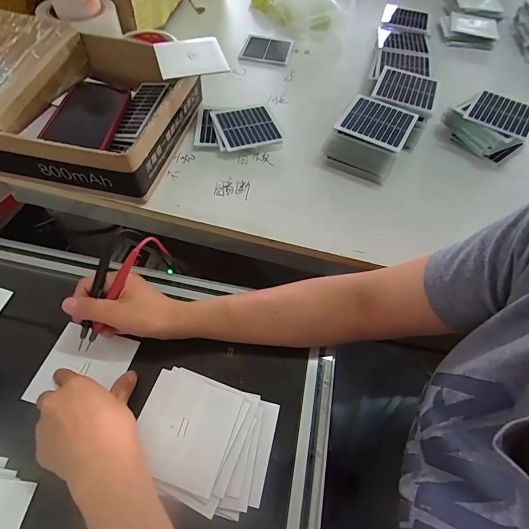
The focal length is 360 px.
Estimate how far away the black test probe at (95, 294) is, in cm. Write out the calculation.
Endpoints: (107, 252), (89, 344)
Real size: about 9.8 cm
Size in the image = sqrt((107 - 89)^2 + (344 - 252)^2) = 94 px
Distance from the camera = focal length * real size / size in the image = 360 * 9.8 / 94 = 37.5 cm
